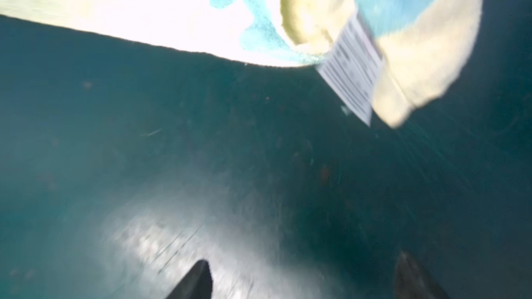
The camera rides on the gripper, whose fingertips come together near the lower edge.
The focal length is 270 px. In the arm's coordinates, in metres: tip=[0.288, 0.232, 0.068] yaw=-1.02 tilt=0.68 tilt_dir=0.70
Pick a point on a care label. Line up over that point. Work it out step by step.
Care label: pixel (356, 66)
Going straight down, the gripper lands at: (300, 242)
Gap right in the image ≈ 0.033 m
Gap up in the image ≈ 0.088 m
Image right, in the arm's axes = (cos(yaw), sin(yaw)) = (cos(-1.02), sin(-1.02)) = (0.523, -0.852)
Image up, in the arm's axes = (-sin(yaw), cos(yaw)) = (0.852, 0.523)
Move = gap right × image right + gap up × image up = 0.033 × (0.523, -0.852) + 0.088 × (0.852, 0.523) = (0.092, 0.018) m
New position = tip + move = (0.288, 0.232) + (0.092, 0.018) = (0.380, 0.250) m
Length of the move = √(0.092² + 0.018²) = 0.094 m
Lined up to begin with (within 0.02 m)? 0.094 ≥ 0.02, so no
